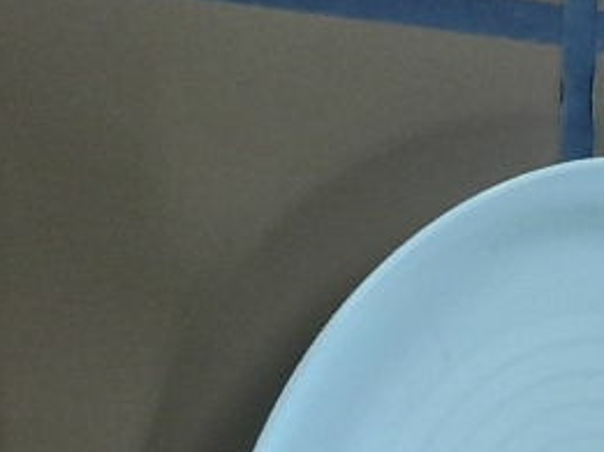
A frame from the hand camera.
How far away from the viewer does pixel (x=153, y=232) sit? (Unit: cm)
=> I'd say 21.4 cm.
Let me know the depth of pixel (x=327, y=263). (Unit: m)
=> Its depth is about 0.227 m.
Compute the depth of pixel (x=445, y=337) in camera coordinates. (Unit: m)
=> Somewhere near 0.233 m.
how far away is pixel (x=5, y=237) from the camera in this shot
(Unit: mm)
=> Approximately 204 mm.
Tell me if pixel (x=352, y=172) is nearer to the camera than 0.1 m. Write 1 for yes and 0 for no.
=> 0
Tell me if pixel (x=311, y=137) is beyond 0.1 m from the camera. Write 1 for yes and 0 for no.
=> 1
